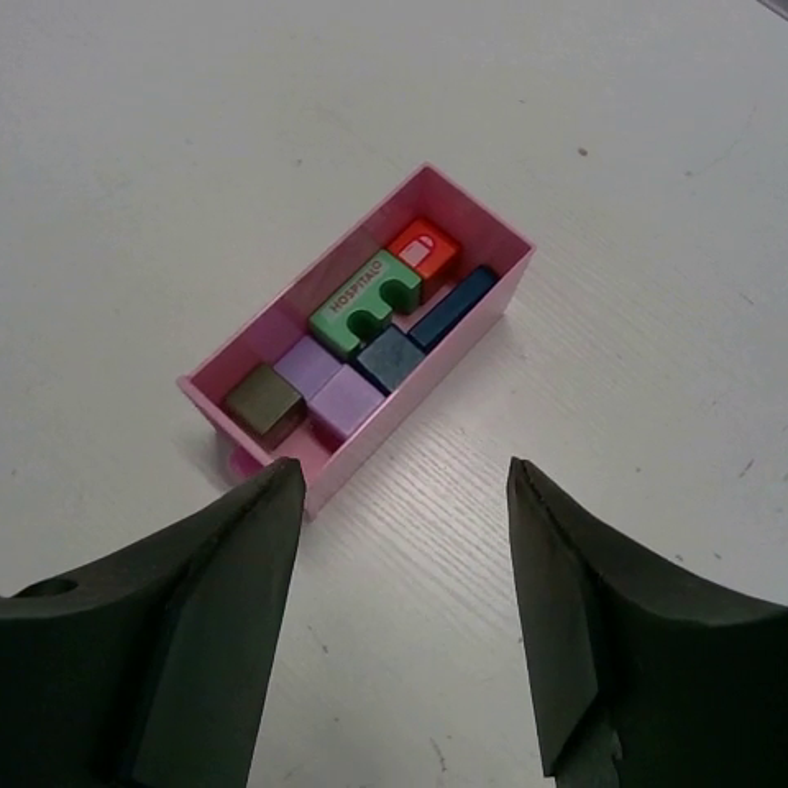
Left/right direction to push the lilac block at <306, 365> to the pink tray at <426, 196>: right.
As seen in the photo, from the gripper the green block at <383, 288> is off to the left.
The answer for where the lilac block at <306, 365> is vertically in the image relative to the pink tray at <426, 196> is down.
